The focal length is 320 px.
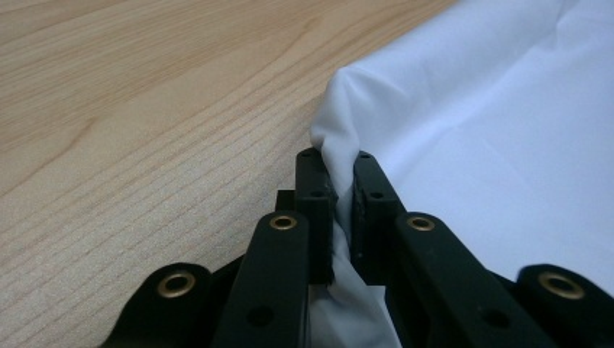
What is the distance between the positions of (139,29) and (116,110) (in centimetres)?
4.7

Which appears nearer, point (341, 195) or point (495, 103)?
point (341, 195)

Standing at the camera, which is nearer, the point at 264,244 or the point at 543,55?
the point at 264,244

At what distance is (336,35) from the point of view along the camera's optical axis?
0.528ft

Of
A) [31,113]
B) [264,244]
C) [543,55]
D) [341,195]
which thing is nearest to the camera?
[264,244]

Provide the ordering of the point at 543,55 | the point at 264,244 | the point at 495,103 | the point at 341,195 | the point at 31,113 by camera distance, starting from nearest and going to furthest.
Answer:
the point at 264,244, the point at 341,195, the point at 31,113, the point at 495,103, the point at 543,55

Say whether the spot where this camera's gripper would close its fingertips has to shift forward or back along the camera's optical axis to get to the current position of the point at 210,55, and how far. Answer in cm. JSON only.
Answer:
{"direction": "forward", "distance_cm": 2.6}

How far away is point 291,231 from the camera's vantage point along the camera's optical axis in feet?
0.228

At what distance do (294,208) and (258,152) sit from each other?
4.1cm

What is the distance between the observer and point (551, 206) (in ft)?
0.363

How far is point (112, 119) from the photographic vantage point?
0.115 meters

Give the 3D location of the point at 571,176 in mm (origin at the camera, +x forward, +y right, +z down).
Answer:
(122, 103, 1)

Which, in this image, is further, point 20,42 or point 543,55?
point 543,55

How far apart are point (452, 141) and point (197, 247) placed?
99mm

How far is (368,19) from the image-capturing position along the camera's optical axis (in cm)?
17.2

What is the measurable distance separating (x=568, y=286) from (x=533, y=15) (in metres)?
0.146

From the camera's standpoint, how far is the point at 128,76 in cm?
12.6

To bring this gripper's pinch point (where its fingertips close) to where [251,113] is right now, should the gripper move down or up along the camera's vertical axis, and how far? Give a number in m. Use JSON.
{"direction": "up", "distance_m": 0.032}

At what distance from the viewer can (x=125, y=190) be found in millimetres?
103

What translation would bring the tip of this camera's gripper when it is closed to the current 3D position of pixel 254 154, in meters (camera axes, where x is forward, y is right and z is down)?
(0.005, -0.029, -0.015)

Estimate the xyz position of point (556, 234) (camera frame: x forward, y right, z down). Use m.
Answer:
(0.105, 0.084, 0.020)

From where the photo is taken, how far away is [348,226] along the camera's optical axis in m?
0.086

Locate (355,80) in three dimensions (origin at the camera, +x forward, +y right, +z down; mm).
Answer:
(96, 15, -29)

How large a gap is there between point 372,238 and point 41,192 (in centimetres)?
10.3

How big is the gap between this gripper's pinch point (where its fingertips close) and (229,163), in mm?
40

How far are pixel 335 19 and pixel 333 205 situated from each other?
123 millimetres

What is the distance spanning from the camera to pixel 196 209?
104mm
